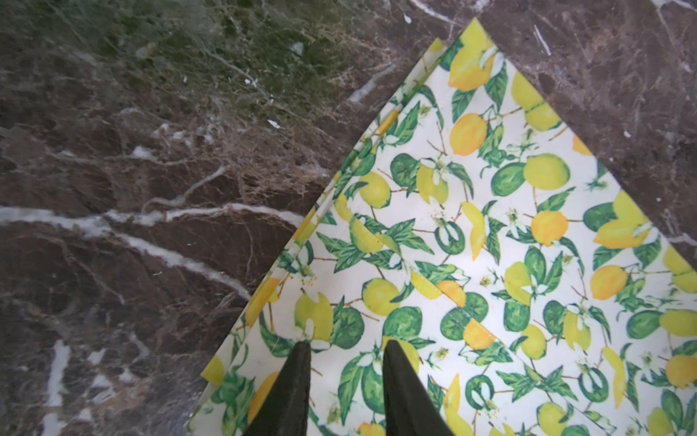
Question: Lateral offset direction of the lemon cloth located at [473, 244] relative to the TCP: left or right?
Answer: right

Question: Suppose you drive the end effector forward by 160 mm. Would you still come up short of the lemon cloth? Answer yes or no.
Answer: no

